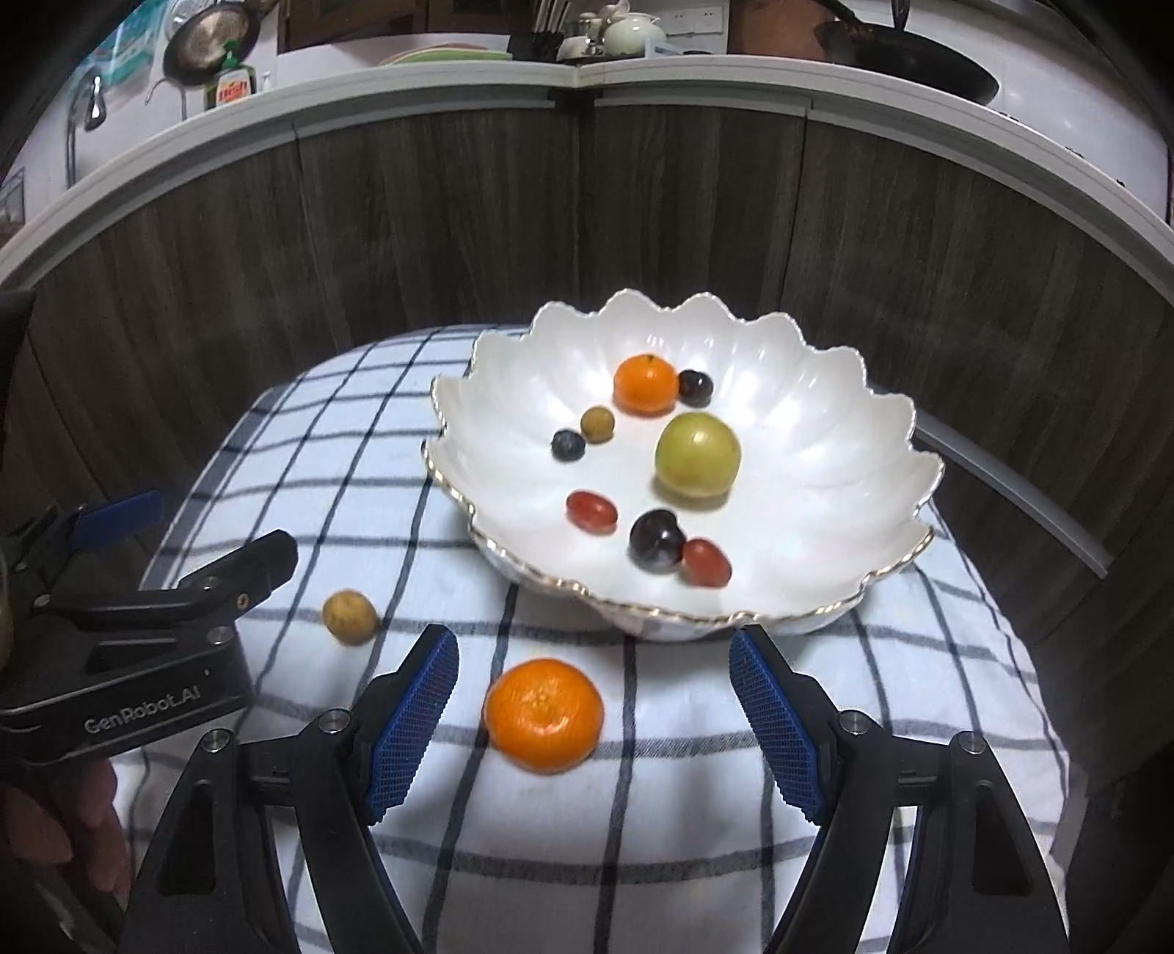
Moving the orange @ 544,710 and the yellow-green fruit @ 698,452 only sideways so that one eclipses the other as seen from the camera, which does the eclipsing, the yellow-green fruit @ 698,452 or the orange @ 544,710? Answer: the orange
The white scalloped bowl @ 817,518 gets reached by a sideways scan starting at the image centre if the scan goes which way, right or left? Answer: right
